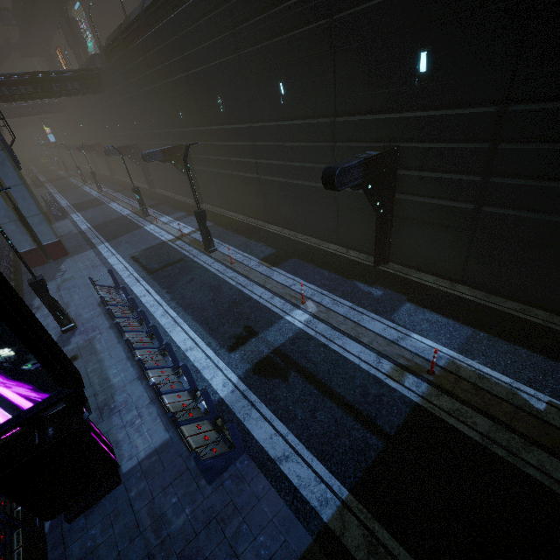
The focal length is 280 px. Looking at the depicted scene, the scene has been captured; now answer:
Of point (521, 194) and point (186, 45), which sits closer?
point (521, 194)

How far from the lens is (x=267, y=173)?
16547 mm

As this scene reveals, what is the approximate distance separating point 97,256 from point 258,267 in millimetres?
11360

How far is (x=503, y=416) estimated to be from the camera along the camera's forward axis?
658cm

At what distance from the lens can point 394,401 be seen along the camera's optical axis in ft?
23.8

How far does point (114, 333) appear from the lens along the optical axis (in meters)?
11.1

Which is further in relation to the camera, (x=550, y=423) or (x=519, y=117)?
(x=519, y=117)

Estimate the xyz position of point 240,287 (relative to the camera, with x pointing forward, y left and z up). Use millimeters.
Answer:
(12758, 1814, -339)

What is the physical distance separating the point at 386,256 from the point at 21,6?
2720 inches

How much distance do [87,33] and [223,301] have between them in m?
74.8

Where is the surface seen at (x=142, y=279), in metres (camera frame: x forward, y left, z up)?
(14.62, 7.20, 0.02)

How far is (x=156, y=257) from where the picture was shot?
16688 mm

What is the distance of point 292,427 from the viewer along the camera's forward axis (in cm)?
704

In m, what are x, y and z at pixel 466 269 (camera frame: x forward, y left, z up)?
(10.57, -7.05, 0.41)

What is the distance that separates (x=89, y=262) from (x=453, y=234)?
772 inches

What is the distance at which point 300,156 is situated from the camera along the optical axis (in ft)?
45.9

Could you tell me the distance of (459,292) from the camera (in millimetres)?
10477

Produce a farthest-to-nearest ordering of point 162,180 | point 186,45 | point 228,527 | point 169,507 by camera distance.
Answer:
point 162,180 > point 186,45 > point 169,507 > point 228,527

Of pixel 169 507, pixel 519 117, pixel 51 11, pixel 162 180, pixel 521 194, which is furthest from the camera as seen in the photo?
pixel 51 11

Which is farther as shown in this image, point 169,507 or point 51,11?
point 51,11

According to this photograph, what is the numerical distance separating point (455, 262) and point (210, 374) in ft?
32.3

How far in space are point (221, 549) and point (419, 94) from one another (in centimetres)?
1316

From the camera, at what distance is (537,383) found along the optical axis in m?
7.15
